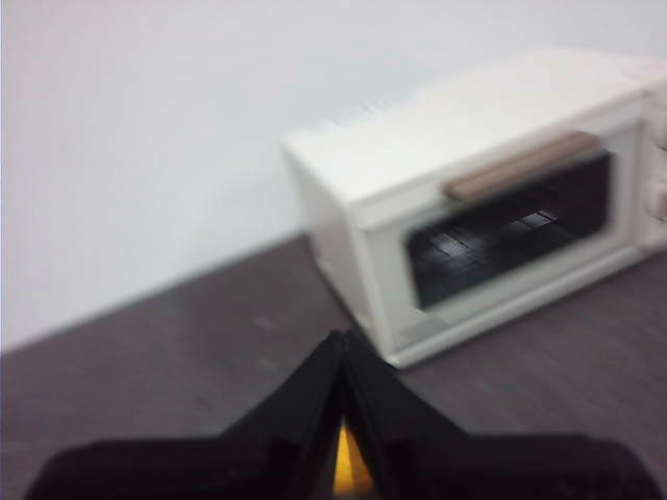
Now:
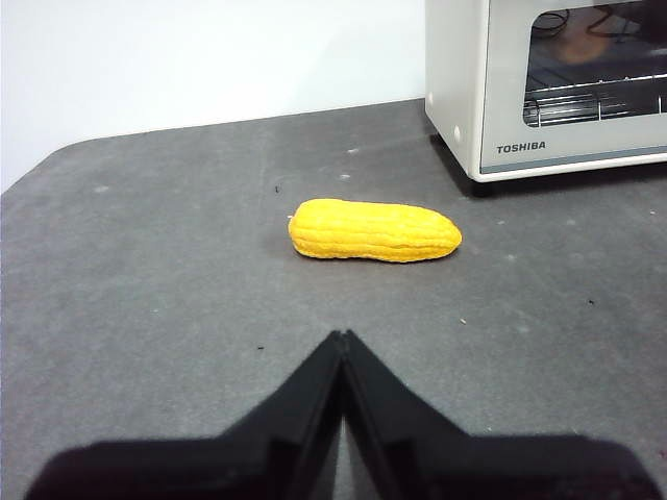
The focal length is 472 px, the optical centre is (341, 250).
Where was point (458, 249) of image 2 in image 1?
hidden
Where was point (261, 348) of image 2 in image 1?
out of view
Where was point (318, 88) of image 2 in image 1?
[211, 249]
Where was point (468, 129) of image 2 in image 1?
[373, 323]
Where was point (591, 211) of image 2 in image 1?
[495, 368]
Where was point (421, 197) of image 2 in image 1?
hidden
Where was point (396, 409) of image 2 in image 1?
on the gripper
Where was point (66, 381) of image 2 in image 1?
out of view
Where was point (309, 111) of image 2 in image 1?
[207, 272]
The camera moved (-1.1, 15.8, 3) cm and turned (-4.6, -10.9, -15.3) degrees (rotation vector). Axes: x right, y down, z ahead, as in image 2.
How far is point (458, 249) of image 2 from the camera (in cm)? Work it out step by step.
Match in image 1: hidden, so can't triangulate
Depth ≈ 38.1 cm
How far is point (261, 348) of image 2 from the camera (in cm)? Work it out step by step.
Match in image 1: out of view, so can't triangulate
Depth ≈ 30.8 cm
